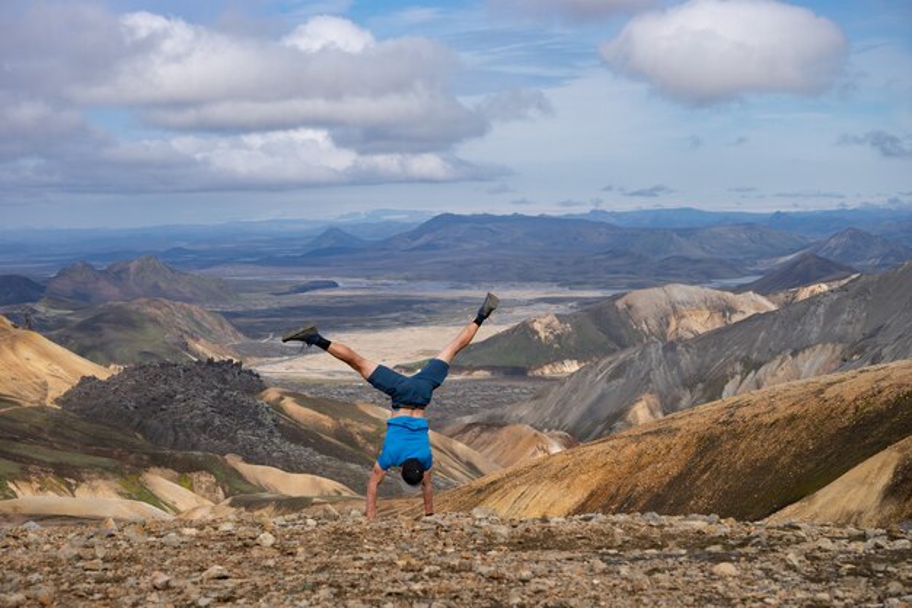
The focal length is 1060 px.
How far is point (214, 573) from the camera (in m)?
12.02
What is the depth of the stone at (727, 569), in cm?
1230.5
